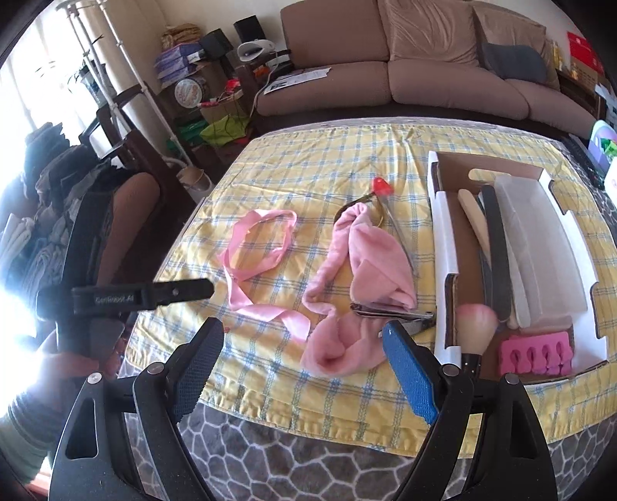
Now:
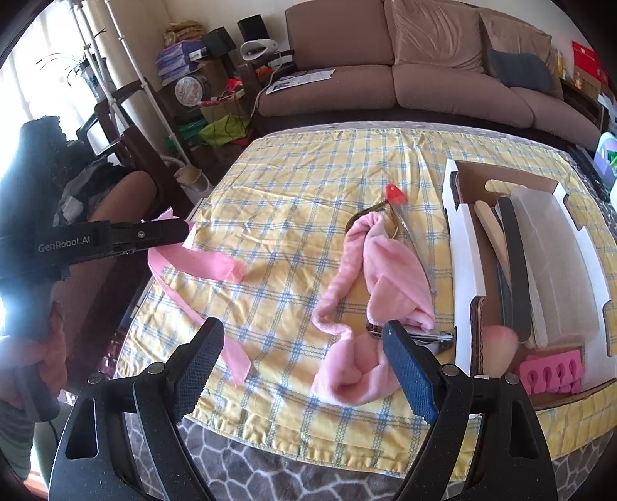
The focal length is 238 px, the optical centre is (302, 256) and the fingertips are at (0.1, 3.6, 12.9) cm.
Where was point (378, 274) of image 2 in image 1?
[361, 258]
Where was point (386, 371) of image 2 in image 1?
[368, 345]
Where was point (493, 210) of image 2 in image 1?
[475, 198]
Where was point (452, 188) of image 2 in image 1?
[433, 178]
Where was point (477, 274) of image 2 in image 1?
[450, 254]
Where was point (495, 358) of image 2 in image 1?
[472, 334]
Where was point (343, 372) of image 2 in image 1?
[329, 347]
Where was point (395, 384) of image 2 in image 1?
[379, 359]
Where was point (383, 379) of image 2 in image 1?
[365, 352]
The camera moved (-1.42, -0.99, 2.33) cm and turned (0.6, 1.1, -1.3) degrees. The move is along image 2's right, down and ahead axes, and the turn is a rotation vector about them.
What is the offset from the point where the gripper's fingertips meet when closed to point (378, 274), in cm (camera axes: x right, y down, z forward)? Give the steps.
Same point in image 1: (361, 258)
Lens distortion: too large to triangulate
Depth ≈ 19.4 cm
Right of the camera ≈ 6.4 cm
Down from the camera ≈ 1.5 cm
From the fingertips = (right, down, depth) − fingertips = (6.4, 1.5, 19.4) − (0.1, 3.6, 12.9) = (6.3, -2.1, 6.5) cm
Is that point where the fingertips would close? no
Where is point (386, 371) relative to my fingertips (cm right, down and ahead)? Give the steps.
Same point in image 1: (368, 345)
Lens distortion: too large to triangulate
Depth ≈ 14.7 cm
Right of the camera ≈ 6.0 cm
Down from the camera ≈ 8.2 cm
From the fingertips = (right, down, depth) − fingertips = (6.0, 8.2, 14.7) − (0.1, 3.6, 12.9) = (5.9, 4.6, 1.8) cm
Is that point where the fingertips would close? no
